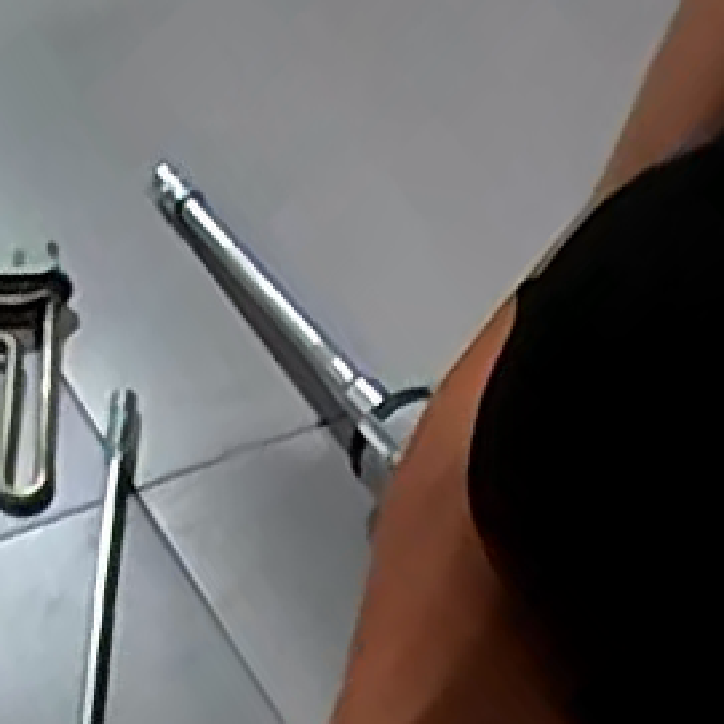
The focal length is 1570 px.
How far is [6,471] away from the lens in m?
0.75

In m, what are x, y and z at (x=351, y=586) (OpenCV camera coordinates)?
(-0.005, 0.104, 0.731)

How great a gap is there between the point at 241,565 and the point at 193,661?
0.239 feet

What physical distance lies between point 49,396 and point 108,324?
0.07 metres

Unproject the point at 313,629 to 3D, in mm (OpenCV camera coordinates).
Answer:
(-22, 122, 718)

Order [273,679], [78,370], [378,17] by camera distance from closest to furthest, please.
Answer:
[273,679] → [78,370] → [378,17]

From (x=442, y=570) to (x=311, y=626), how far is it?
35.1cm

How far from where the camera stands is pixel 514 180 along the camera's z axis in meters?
1.42

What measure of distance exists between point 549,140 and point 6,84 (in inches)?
21.09

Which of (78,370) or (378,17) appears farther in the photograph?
(378,17)

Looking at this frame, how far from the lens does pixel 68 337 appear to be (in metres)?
0.83

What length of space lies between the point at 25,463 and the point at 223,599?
0.12 meters

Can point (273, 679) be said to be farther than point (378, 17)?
No

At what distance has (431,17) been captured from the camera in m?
1.35

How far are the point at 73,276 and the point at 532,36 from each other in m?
0.66

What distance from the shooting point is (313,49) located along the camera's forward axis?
127.9 cm

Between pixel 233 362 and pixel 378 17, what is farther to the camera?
pixel 378 17

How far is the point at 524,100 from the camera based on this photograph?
1404mm

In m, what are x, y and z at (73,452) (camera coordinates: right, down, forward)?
(-0.141, 0.044, 0.761)

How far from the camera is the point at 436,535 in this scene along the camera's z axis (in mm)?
379

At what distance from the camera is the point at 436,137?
1.36m

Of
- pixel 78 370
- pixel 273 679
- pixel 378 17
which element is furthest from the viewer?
pixel 378 17

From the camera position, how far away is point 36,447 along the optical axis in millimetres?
765
